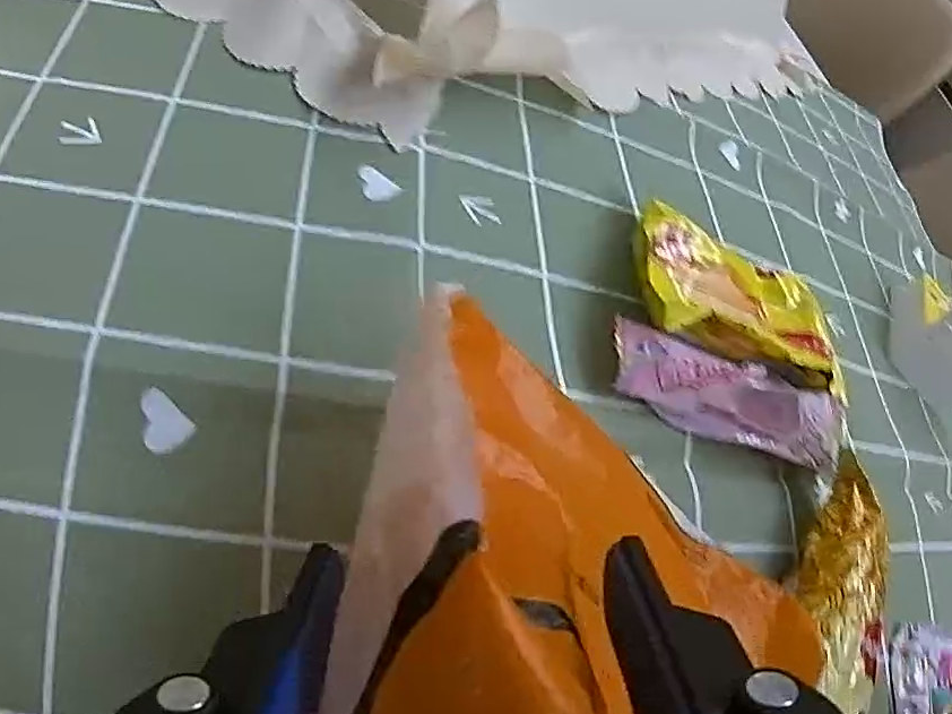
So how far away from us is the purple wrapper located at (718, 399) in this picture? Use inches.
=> 8.9 in
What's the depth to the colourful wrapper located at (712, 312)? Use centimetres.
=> 22.7 cm
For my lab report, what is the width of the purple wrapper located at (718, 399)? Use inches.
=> 1.1 in
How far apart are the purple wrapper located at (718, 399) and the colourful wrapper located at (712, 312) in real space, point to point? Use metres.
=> 0.030 m
